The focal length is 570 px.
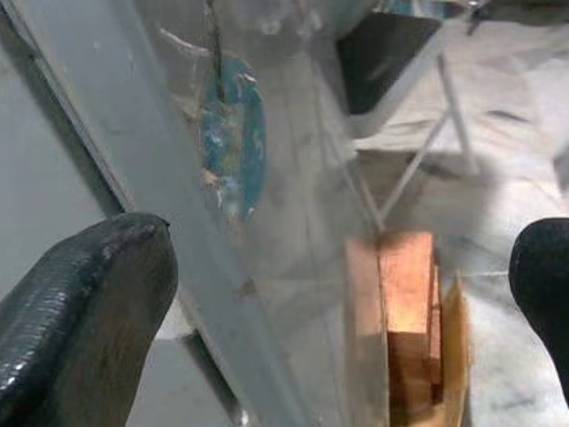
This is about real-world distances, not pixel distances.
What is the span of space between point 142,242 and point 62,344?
28 mm

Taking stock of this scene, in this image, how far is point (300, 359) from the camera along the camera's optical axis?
33.6 centimetres

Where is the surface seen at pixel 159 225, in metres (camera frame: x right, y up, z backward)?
(-0.022, -0.002, -0.099)

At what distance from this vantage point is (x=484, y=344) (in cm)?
93.8

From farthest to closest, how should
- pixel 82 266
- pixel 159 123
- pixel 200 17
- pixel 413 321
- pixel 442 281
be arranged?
pixel 442 281 → pixel 413 321 → pixel 200 17 → pixel 159 123 → pixel 82 266

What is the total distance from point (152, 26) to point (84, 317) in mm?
146

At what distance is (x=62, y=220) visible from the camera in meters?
0.228

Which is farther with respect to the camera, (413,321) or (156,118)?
(413,321)

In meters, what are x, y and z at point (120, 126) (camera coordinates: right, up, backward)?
(-0.057, 0.030, -0.200)

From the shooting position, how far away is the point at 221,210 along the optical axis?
0.225 meters

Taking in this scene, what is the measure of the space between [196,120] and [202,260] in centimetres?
6.1

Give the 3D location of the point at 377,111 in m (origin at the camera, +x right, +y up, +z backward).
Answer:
(0.144, 0.157, -0.861)

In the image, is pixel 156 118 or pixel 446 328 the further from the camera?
pixel 446 328

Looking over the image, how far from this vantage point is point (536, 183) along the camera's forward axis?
1203mm

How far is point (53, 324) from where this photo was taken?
0.215 ft

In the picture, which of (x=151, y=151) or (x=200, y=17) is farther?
(x=200, y=17)

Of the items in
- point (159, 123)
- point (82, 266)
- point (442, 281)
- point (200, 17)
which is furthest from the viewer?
point (442, 281)

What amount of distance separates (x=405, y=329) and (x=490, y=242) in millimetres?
419

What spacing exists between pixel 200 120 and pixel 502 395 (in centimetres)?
82.1

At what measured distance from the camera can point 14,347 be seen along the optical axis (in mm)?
63

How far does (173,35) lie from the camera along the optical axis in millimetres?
201

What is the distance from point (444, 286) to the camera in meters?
1.044

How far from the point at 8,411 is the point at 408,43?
1.003 meters
